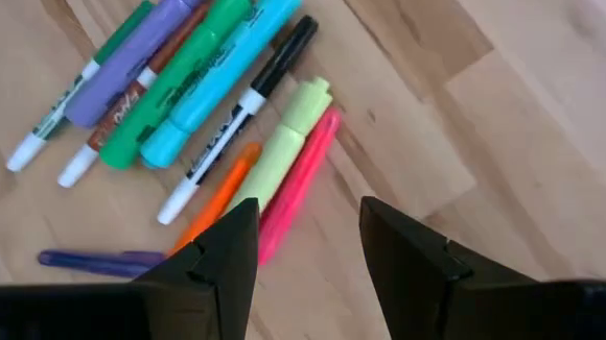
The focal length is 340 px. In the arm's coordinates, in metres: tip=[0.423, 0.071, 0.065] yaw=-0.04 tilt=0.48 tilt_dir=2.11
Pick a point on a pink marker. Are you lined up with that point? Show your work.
Pink marker: pixel (304, 177)
Spot straight below the gripper: (337, 193)
Gap right in the image ≈ -0.016 m
Gap up in the image ≈ 0.007 m
Image right, in the arm's axes = (cos(yaw), sin(yaw)) = (cos(-0.04), sin(-0.04)) = (0.999, -0.040)
Image up, in the arm's axes = (-sin(yaw), cos(yaw)) = (0.040, 0.999)
Move = gap right × image right + gap up × image up = -0.016 × (0.999, -0.040) + 0.007 × (0.040, 0.999) = (-0.016, 0.008) m
Target = tip + move = (0.423, 0.071) + (-0.016, 0.008) = (0.407, 0.079) m
Distance to move = √((-0.016)² + 0.008²) = 0.018 m
Lined up (within 0.02 m)? 0.018 < 0.02, so yes
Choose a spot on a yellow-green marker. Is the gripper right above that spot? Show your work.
Yellow-green marker: pixel (283, 147)
Spot straight below the gripper: (337, 193)
Gap right in the image ≈ -0.025 m
Gap up in the image ≈ 0.023 m
Image right, in the arm's axes = (cos(yaw), sin(yaw)) = (cos(-0.04), sin(-0.04)) = (0.999, -0.040)
Image up, in the arm's axes = (-sin(yaw), cos(yaw)) = (0.040, 0.999)
Move = gap right × image right + gap up × image up = -0.025 × (0.999, -0.040) + 0.023 × (0.040, 0.999) = (-0.024, 0.024) m
Target = tip + move = (0.423, 0.071) + (-0.024, 0.024) = (0.399, 0.095) m
Distance to move = √((-0.024)² + 0.024²) = 0.034 m
Lined up (within 0.02 m)? 0.034 ≥ 0.02, so no
